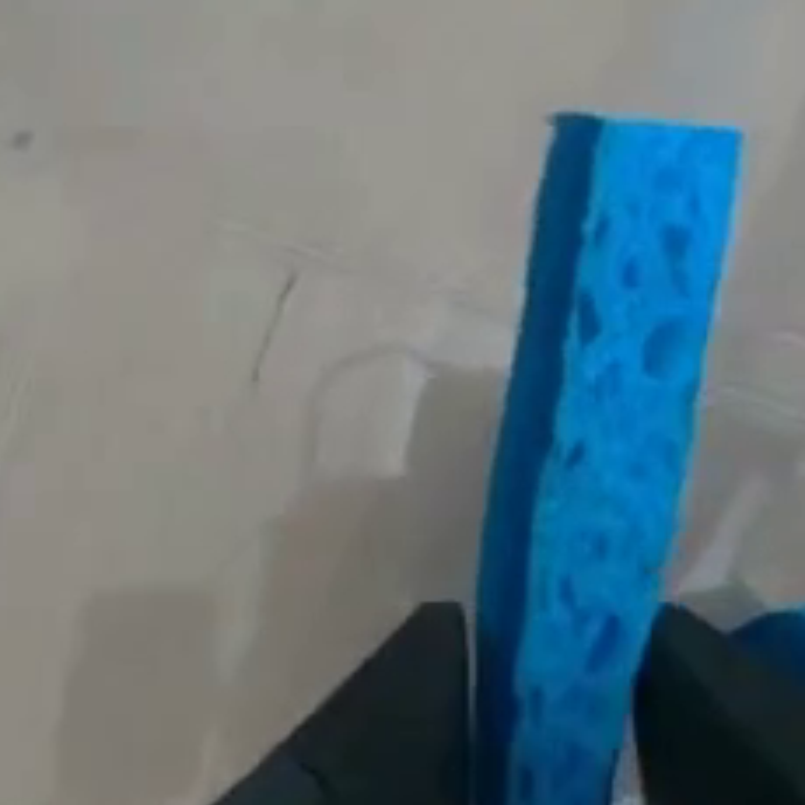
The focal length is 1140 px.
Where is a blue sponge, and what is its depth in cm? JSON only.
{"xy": [642, 176], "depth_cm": 8.5}
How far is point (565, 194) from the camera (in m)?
0.089
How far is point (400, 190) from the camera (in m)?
0.204
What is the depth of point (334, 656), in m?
0.198
